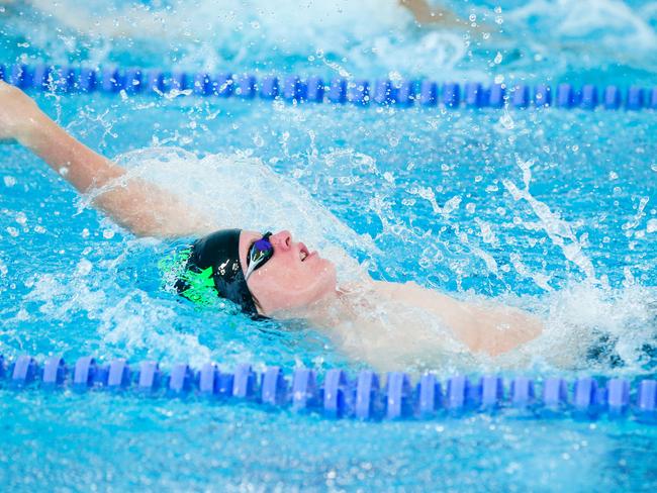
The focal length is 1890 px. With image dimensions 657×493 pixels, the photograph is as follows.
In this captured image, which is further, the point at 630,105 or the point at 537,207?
the point at 630,105

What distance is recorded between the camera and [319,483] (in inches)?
155

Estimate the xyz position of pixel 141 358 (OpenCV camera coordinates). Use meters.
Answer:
(-0.50, 0.30, 5.07)

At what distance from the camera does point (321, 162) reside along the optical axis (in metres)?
7.42

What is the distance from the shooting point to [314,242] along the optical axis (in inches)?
235

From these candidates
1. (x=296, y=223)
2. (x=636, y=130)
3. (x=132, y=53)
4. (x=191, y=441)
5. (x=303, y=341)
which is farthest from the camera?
(x=132, y=53)

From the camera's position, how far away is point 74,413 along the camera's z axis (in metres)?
4.53

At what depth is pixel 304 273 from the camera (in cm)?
485

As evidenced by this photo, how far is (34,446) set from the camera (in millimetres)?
4277

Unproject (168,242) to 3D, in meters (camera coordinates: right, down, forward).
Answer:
(-0.47, -0.01, 5.60)

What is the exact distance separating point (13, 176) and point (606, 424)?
3.50m

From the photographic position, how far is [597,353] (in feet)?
15.8

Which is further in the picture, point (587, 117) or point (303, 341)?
point (587, 117)

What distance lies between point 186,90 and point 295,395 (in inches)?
158

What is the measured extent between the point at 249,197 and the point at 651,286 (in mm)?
1417

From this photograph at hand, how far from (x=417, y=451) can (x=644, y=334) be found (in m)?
0.91

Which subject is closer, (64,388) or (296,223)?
(64,388)

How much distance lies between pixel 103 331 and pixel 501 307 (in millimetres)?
1116

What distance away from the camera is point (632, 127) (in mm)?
7687

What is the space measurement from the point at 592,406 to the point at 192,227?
1.65 meters

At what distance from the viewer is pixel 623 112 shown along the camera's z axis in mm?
7863

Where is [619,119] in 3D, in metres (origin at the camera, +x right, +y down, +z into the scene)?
(1.19, -0.52, 7.79)

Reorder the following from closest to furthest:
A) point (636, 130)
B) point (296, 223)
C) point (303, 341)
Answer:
point (303, 341) → point (296, 223) → point (636, 130)
